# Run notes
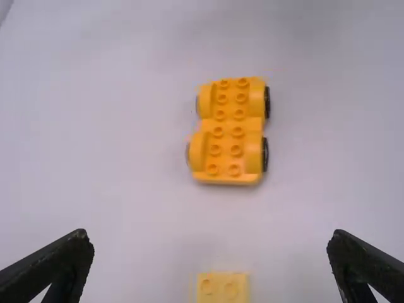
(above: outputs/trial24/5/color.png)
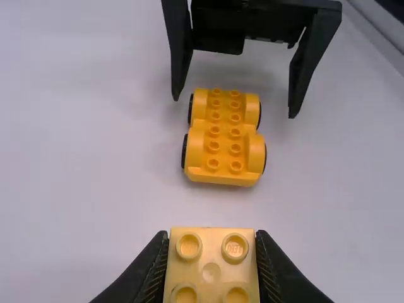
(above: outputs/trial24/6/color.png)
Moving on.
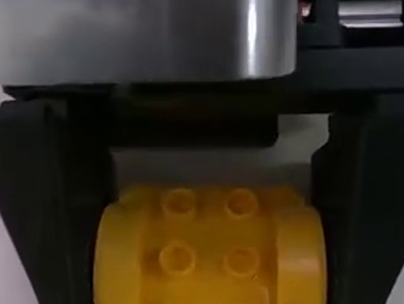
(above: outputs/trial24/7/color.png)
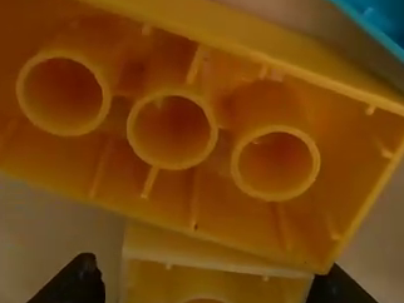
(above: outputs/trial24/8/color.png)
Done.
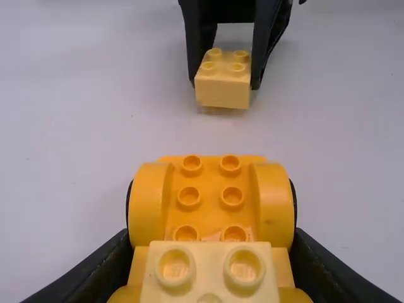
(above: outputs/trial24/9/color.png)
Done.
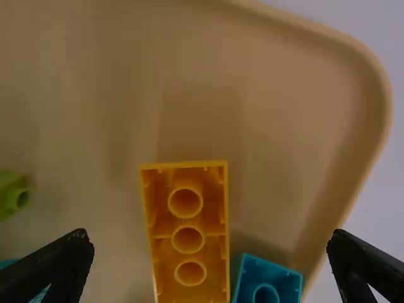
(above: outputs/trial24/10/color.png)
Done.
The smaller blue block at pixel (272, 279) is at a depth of 11.8cm.
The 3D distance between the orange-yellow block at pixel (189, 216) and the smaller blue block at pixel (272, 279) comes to 5.8cm.
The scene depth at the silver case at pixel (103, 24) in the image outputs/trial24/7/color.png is 6.1cm.
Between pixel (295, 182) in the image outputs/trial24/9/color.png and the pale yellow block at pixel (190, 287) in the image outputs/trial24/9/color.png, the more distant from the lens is pixel (295, 182) in the image outputs/trial24/9/color.png.
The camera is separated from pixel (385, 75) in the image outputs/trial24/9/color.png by 18.8cm.
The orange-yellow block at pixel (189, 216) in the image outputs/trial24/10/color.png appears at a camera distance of 9.4cm.
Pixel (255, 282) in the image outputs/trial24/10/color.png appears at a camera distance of 11.4cm.
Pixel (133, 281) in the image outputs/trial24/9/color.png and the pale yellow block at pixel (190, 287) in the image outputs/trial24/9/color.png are 1.5cm apart.
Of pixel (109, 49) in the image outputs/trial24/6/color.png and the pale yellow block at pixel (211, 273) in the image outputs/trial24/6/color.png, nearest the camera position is the pale yellow block at pixel (211, 273) in the image outputs/trial24/6/color.png.
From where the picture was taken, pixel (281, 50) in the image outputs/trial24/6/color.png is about 32.2cm away.
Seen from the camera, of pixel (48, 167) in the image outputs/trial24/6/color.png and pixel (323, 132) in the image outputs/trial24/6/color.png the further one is pixel (323, 132) in the image outputs/trial24/6/color.png.
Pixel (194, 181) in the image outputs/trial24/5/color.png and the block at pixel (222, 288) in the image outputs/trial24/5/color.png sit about 8.7cm from each other.
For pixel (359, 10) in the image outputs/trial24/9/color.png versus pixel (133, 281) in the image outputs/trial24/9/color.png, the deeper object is pixel (359, 10) in the image outputs/trial24/9/color.png.
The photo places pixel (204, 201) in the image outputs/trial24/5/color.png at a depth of 20.0cm.
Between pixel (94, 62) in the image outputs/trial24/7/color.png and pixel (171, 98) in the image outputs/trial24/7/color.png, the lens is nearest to pixel (94, 62) in the image outputs/trial24/7/color.png.
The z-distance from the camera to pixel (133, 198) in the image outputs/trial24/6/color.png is 17.5cm.
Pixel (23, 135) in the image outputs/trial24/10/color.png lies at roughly 10.7cm from the camera.
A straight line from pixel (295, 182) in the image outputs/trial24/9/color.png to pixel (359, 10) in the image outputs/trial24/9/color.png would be 26.7cm long.
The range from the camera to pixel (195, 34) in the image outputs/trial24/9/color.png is 14.7cm.
